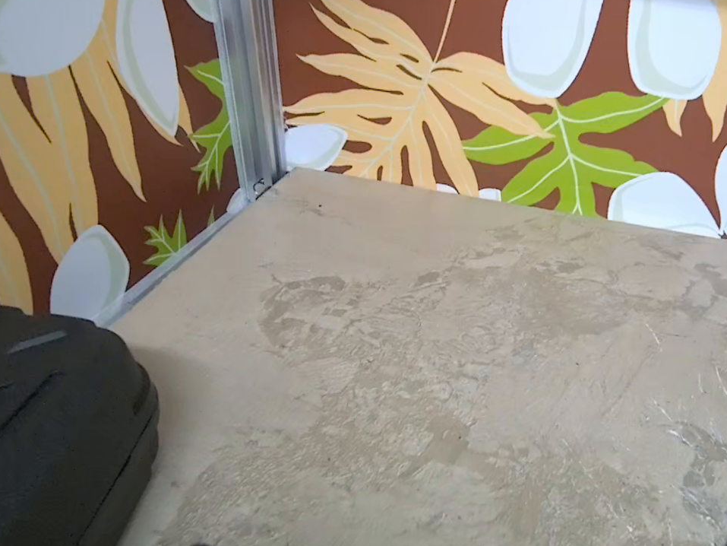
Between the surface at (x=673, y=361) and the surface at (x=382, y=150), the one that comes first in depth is the surface at (x=673, y=361).
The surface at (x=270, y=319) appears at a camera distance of 34.6 centimeters.
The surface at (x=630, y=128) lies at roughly 43.2 centimeters from the camera.
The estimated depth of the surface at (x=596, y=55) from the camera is 41.7 centimeters.
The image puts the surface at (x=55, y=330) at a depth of 23.7 centimeters.
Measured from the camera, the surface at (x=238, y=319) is 34.9 centimeters away.
